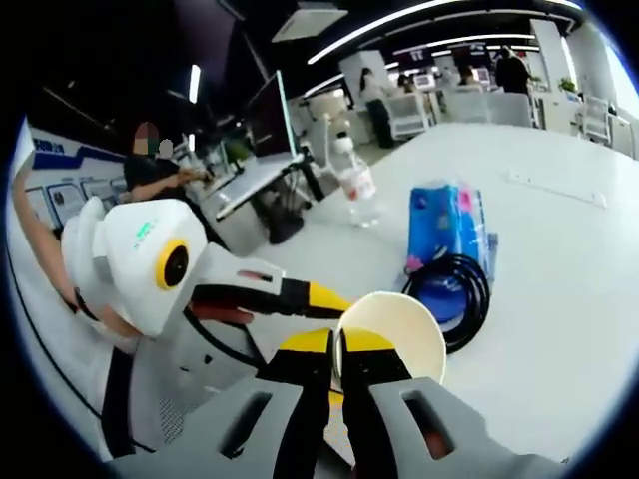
The point at (162, 269) further away than the point at (479, 146)? Return a boolean.
Answer: false
Could you estimate how far the point at (430, 345) is from the camera? Measure in cm. No need to be exact. Write numbers in words.
Answer: eleven centimetres
From where this photo was taken, how far away is the point at (475, 251)? Measure in cm. No need to be exact. Write numbers in words.
Answer: twenty-two centimetres
I need to know if the point at (335, 129) is closer than 700 centimetres to the camera. Return a boolean.
Answer: true
Please report the distance between the lens and the point at (256, 109). Measure in cm. No need to be exact. Write numbers in words.
Answer: fifty-nine centimetres
